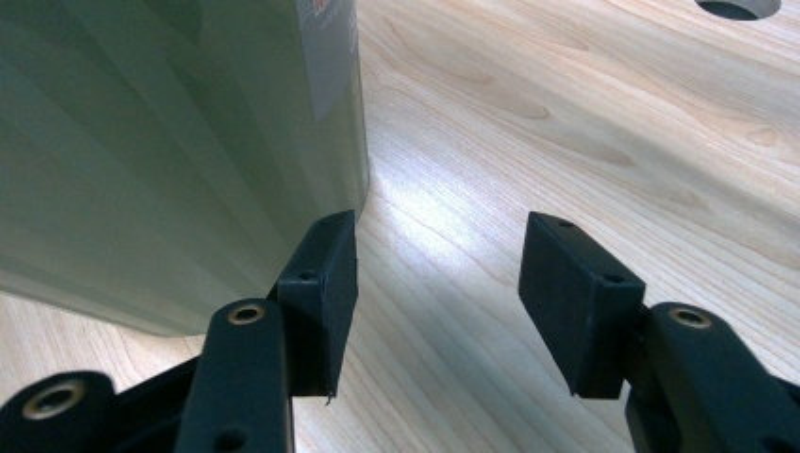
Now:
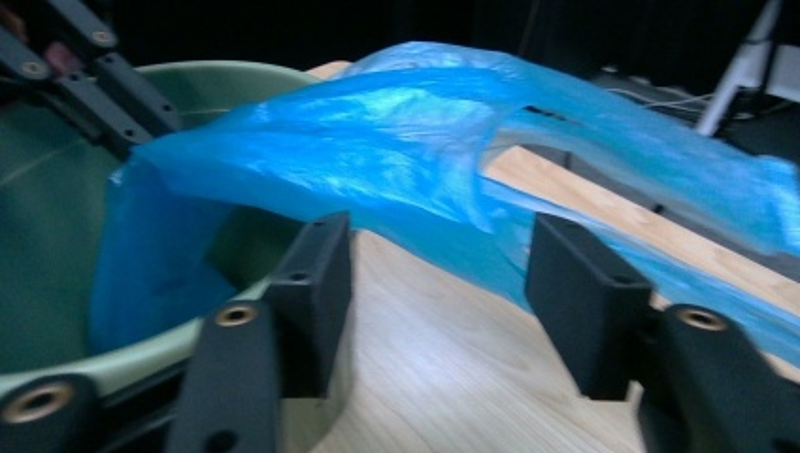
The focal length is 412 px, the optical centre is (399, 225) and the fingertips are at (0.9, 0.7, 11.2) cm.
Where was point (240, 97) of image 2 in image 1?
out of view
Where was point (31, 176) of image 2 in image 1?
out of view
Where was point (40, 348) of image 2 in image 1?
out of view
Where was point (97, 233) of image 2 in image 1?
out of view
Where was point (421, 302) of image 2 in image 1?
[459, 91]
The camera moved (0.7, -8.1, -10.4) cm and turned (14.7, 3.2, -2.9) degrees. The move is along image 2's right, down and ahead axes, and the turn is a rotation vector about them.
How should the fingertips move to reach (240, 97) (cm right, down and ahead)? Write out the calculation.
In image 1: out of view, so can't triangulate
Depth ≈ 26.0 cm
Right of the camera = (x - centre x) * depth / focal length = (240 - 399) * 26.0 / 412 = -10.0 cm
Down from the camera = (y - centre y) * depth / focal length = (97 - 225) * 26.0 / 412 = -8.1 cm
From the fingertips = (right, down, depth) - fingertips = (-10.0, -8.1, 26.0) - (0.9, 0.7, 11.2) = (-10.9, -8.8, 14.8) cm
Would the fingertips close on that exact spot? no
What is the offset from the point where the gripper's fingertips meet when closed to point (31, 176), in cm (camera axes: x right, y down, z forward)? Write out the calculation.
In image 1: out of view, so can't triangulate
Depth ≈ 22.6 cm
Right of the camera ≈ -20.4 cm
Down from the camera ≈ -2.7 cm
From the fingertips = (right, down, depth) - fingertips = (-20.4, -2.7, 22.6) - (0.9, 0.7, 11.2) = (-21.3, -3.4, 11.4) cm
Would the fingertips close on that exact spot? no
